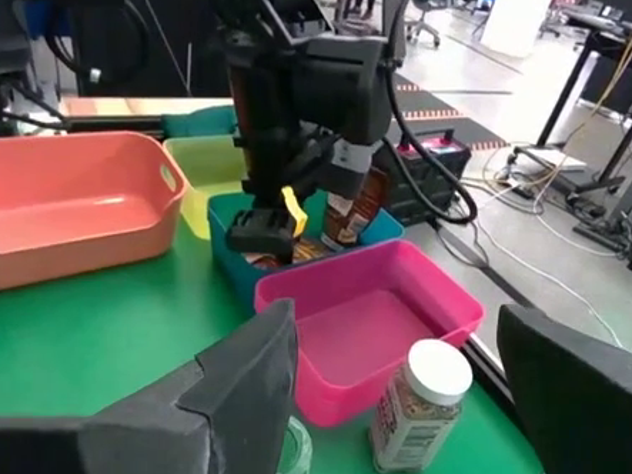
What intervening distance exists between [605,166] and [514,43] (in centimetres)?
337.7

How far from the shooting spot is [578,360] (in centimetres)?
7.0

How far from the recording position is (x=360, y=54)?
12.92 inches

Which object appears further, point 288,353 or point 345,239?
point 345,239

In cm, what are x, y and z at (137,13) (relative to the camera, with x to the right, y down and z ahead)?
(-47.1, -59.5, 128.8)

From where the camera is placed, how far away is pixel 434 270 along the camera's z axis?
1.525 feet

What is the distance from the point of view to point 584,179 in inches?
115.48

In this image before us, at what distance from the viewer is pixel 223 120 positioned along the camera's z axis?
2.120ft

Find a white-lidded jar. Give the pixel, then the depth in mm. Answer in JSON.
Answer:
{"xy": [417, 397], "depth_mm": 305}

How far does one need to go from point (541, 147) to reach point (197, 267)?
327.6 cm

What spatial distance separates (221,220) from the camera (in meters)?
0.494

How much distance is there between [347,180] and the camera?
40.6 cm

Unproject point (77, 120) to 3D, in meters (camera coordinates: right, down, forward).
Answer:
(-0.325, -0.160, 0.672)

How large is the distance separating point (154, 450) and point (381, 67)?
1.060 ft

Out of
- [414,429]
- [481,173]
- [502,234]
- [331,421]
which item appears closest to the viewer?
[414,429]

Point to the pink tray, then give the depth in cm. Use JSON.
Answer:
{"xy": [374, 324], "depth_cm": 47.3}

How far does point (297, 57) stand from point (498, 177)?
9.479 ft

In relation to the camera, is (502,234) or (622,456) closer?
(622,456)

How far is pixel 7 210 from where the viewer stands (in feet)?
1.670
